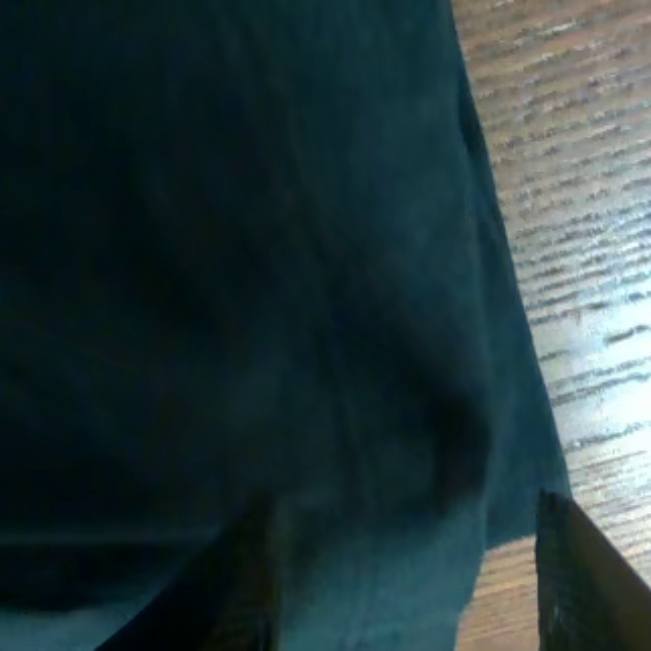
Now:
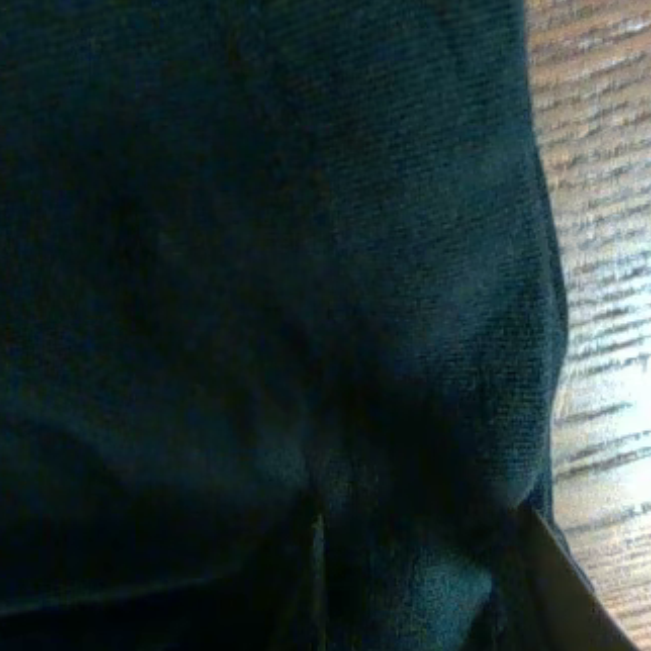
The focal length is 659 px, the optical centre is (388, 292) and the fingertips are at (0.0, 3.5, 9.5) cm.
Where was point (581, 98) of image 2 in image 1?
[517, 87]
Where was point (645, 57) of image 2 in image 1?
[570, 53]
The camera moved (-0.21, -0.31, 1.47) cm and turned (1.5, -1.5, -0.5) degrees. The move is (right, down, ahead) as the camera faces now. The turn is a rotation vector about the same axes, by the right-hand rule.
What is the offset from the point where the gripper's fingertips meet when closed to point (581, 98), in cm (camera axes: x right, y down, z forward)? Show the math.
Same point in image 1: (517, 87)
Lens distortion: small
With the camera's turn undone = (517, 87) rotated by (-1.5, 1.5, 0.5) degrees = (536, 106)
Parallax in x = 536 - 581 = -45 px
Pixels from centre = 536 - 388 = 148 px
Depth = (focal length * move right - pixels from centre * move ahead) / parallax = (659 * (-0.21) - 148 * 1.47) / (-45) = (-138.39 - 217.56) / (-45) = -355.95 / (-45) = 7.9 cm
Right of the camera = (x - centre x) * depth / focal length = (581 - 388) * 7.9 / 659 = 2.3 cm
Down from the camera = (y - centre y) * depth / focal length = (98 - 292) * 7.9 / 659 = -2.3 cm
Offset = (right, down, depth) - fingertips = (2.3, -2.3, 7.9) - (0.0, 3.5, 9.5) = (2.3, -5.8, -1.6) cm
Between the fingers? no
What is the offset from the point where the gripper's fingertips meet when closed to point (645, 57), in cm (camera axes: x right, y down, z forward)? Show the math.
Same point in image 1: (570, 53)
Lens distortion: small
With the camera's turn undone = (570, 53) rotated by (-1.5, 1.5, 0.5) degrees = (589, 72)
Parallax in x = 589 - 645 = -56 px
Pixels from centre = 589 - 388 = 201 px
Depth = (focal length * move right - pixels from centre * move ahead) / parallax = (659 * (-0.21) - 201 * 1.47) / (-56) = (-138.39 - 295.47) / (-56) = -433.86 / (-56) = 7.7 cm
Right of the camera = (x - centre x) * depth / focal length = (645 - 388) * 7.7 / 659 = 3.0 cm
Down from the camera = (y - centre y) * depth / focal length = (57 - 292) * 7.7 / 659 = -2.7 cm
Offset = (right, down, depth) - fingertips = (3.0, -2.7, 7.7) - (0.0, 3.5, 9.5) = (3.0, -6.2, -1.8) cm
Between the fingers? no
